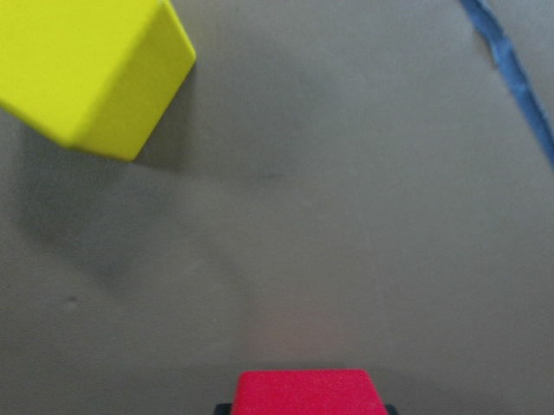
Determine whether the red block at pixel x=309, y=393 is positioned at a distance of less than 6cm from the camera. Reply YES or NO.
NO
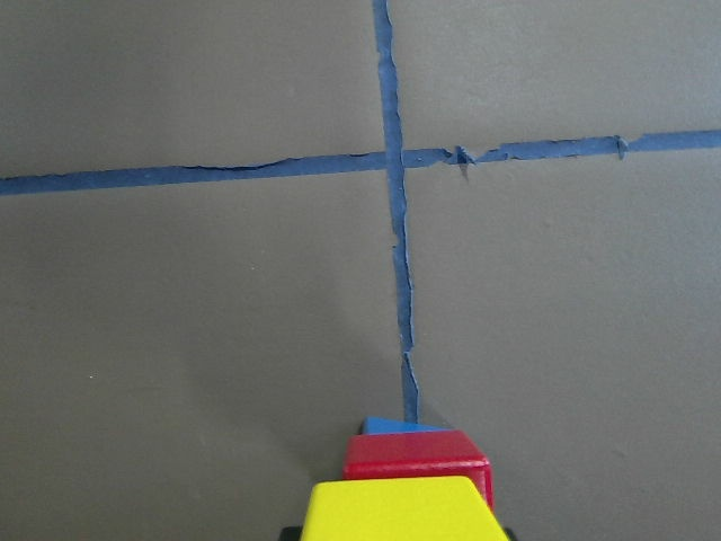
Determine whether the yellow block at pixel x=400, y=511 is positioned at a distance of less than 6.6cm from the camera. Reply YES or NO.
NO
